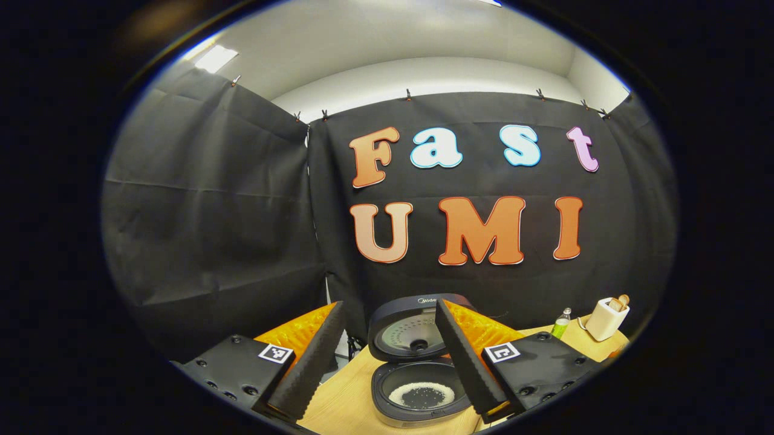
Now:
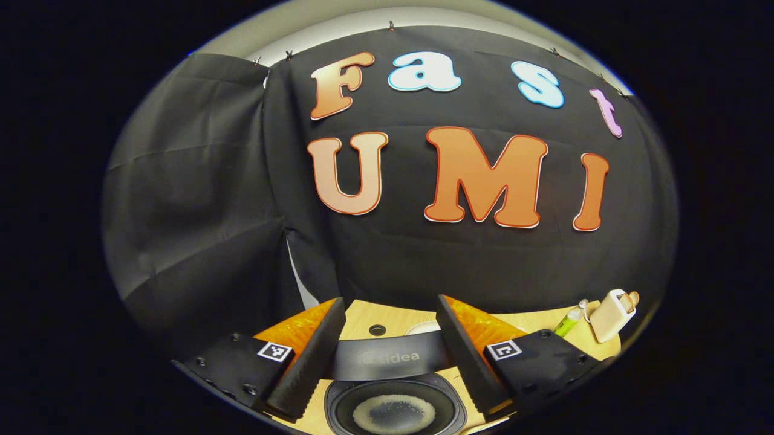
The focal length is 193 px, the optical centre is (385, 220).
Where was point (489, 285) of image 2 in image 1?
[491, 310]
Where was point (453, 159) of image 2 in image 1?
[457, 221]
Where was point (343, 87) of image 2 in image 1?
[377, 161]
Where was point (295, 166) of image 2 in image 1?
[336, 221]
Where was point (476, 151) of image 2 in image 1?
[473, 214]
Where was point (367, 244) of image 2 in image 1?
[396, 284]
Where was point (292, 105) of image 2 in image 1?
[333, 168]
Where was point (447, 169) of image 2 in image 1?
[453, 228]
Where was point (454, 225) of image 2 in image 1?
[460, 266]
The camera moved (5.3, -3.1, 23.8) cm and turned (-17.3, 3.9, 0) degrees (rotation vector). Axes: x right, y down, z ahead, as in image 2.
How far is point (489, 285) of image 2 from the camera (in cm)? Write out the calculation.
In image 1: (491, 310)
Lens distortion: too large to triangulate
Depth ~ 55.8 cm
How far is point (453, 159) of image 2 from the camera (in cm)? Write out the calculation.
In image 1: (457, 221)
Lens distortion: too large to triangulate
Depth ~ 48.0 cm
